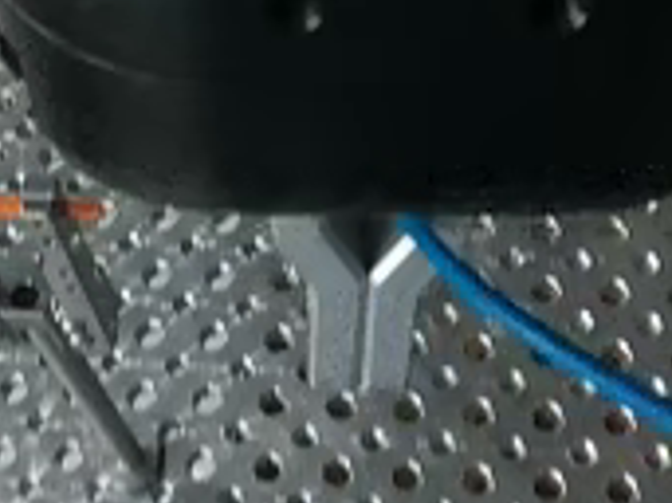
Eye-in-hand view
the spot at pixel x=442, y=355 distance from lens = 36 cm
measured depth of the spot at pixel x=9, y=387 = 36 cm
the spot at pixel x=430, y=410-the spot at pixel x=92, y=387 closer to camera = the spot at pixel x=92, y=387
